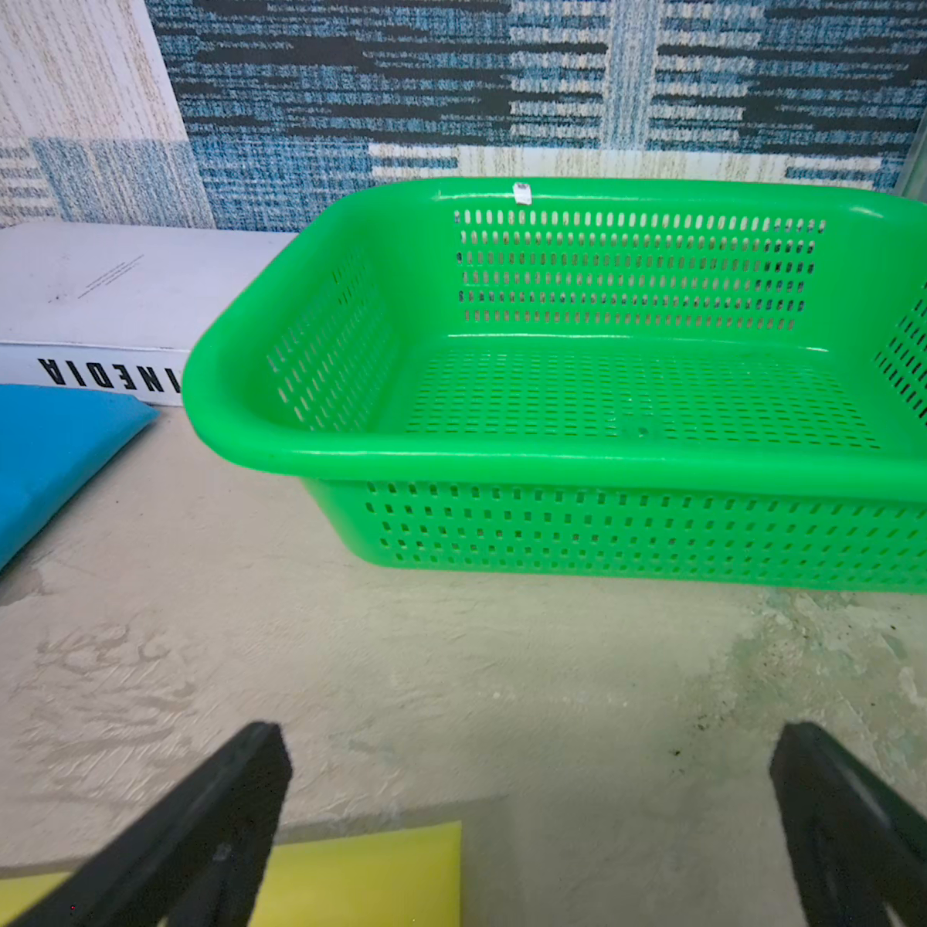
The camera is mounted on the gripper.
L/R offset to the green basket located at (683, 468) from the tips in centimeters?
4 to the right
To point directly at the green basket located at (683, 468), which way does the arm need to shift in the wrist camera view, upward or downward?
up
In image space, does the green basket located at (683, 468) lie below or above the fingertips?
above
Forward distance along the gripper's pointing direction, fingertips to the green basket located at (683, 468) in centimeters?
8
